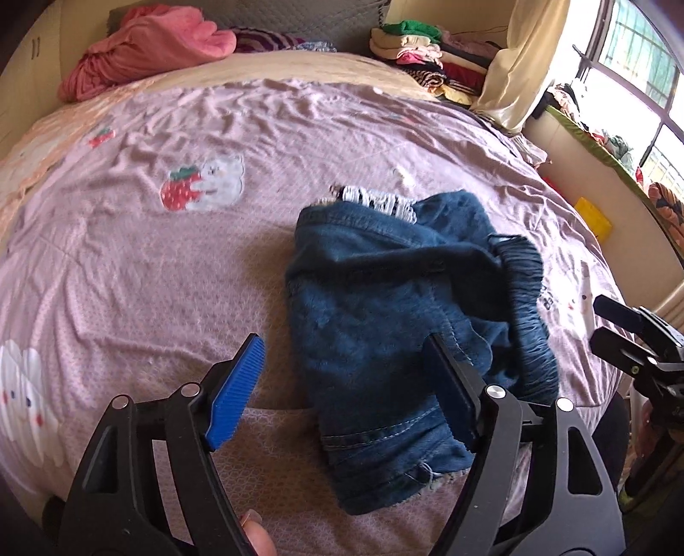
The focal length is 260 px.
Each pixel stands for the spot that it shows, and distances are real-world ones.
pixel (196, 124)–pixel (148, 320) distance - 30.1 centimeters
d(pixel (229, 401), pixel (349, 363)) - 5.7 centimeters
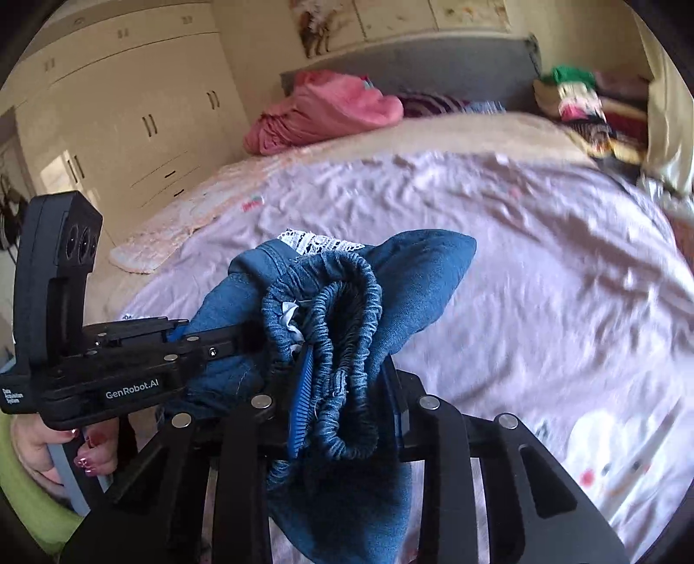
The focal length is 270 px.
pixel (294, 289)–pixel (197, 151) distance - 263.8 centimeters
d(pixel (231, 228), pixel (384, 213)) - 31.3 centimeters
